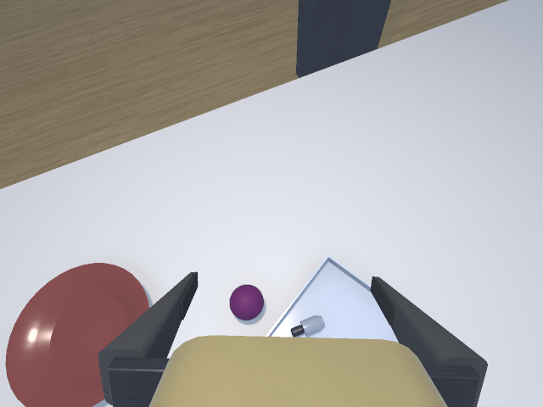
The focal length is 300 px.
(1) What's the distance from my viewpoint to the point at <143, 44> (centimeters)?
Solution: roughly 201.7 cm
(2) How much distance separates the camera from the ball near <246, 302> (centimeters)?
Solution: roughly 33.2 cm
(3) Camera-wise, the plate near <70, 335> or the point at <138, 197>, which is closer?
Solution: the plate near <70, 335>
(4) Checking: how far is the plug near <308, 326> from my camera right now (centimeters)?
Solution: roughly 33.6 cm
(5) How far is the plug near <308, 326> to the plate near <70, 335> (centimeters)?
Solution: roughly 27.8 cm
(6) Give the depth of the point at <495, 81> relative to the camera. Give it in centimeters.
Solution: roughly 53.0 cm
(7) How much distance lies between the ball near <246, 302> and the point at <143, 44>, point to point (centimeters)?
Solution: roughly 220.7 cm
